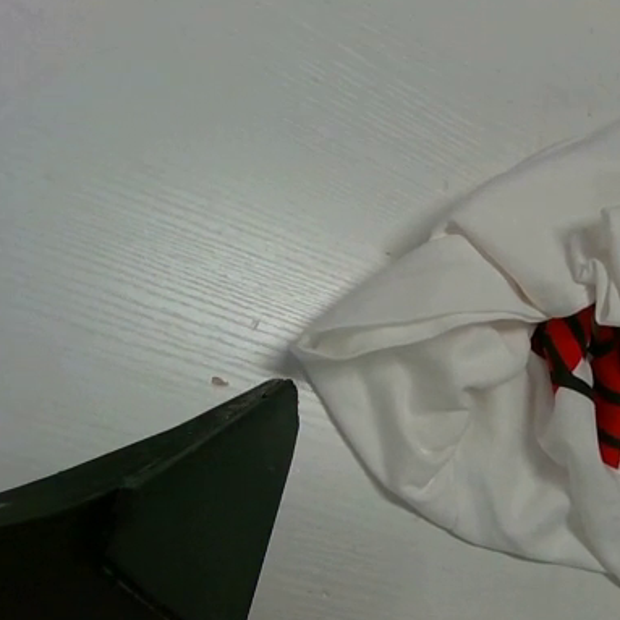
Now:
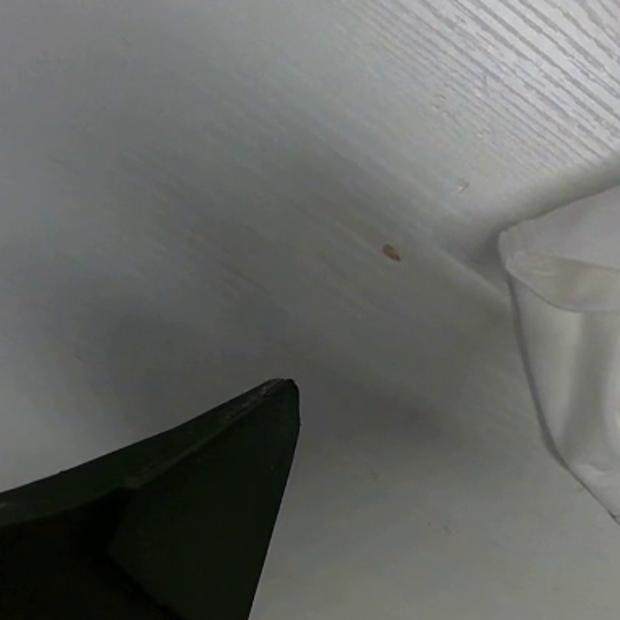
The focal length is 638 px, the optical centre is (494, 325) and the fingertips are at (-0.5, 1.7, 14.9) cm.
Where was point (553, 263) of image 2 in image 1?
[327, 336]
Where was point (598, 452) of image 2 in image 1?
[412, 468]
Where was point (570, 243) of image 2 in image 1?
[334, 320]
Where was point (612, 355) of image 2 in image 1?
[395, 401]
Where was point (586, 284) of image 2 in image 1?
[353, 342]
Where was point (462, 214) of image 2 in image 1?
[261, 344]
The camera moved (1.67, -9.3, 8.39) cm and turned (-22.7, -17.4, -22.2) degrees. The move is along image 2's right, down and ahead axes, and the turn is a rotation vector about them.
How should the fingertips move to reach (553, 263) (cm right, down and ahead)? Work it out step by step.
Match in image 1: (327, 336)
Lens distortion: small
With the camera's turn undone = (327, 336) rotated by (22.7, 17.4, 22.2) degrees = (577, 48)
Shift in y = 48 - 263 = -215 px
Pixels from centre = 48 - 325 = -277 px
Depth = (focal length × move down - pixels from centre × move ahead) / shift = (638 × (-9.3) - (-277) × 8.39) / (-215) = (-5933.4 - (-2324.03)) / (-215) = -3609.37 / (-215) = 16.8 cm
Right of the camera = (x - centre x) × depth / focal length = (553 - 494) × 16.8 / 638 = 1.6 cm
Down from the camera = (y - centre y) × depth / focal length = (263 - 325) × 16.8 / 638 = -1.6 cm
Offset = (right, down, depth) - fingertips = (1.6, -1.6, 16.8) - (-0.5, 1.7, 14.9) = (2.1, -3.3, 1.9) cm
Between the fingers? no
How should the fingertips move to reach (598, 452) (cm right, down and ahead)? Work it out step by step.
Match in image 1: (412, 468)
Lens distortion: small
With the camera's turn undone = (412, 468) rotated by (22.7, 17.4, 22.2) degrees = (606, 213)
Shift in y = 213 - 452 = -239 px
Pixels from centre = 213 - 325 = -112 px
Depth = (focal length × move down - pixels from centre × move ahead) / shift = (638 × (-9.3) - (-112) × 8.39) / (-239) = (-5933.4 - (-939.68)) / (-239) = -4993.72 / (-239) = 20.9 cm
Right of the camera = (x - centre x) × depth / focal length = (598 - 494) × 20.9 / 638 = 3.4 cm
Down from the camera = (y - centre y) × depth / focal length = (452 - 325) × 20.9 / 638 = 4.2 cm
Offset = (right, down, depth) - fingertips = (3.4, 4.2, 20.9) - (-0.5, 1.7, 14.9) = (3.9, 2.5, 6.0) cm
Between the fingers? no
